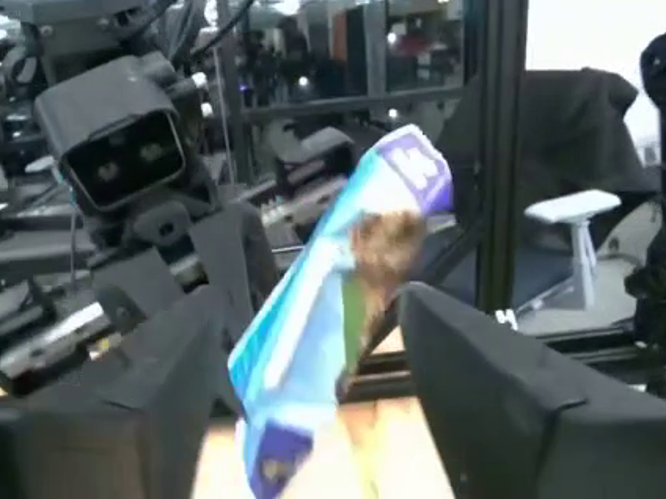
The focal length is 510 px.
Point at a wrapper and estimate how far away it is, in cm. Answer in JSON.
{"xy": [292, 360], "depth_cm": 13.9}
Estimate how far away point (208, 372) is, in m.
0.07
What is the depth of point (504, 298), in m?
0.62
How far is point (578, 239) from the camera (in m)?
1.54
